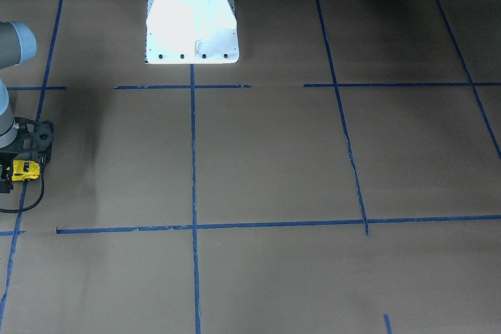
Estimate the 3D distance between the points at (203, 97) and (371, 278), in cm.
60.3
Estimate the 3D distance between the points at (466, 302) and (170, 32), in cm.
100.3
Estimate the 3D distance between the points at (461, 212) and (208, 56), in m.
0.764
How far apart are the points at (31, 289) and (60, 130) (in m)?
0.390
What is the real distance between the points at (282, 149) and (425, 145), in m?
0.380
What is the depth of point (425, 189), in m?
0.897
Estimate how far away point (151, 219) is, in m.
0.838
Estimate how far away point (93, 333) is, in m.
0.735
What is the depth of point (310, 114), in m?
0.974
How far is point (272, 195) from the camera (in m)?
0.875
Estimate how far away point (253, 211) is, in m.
0.853
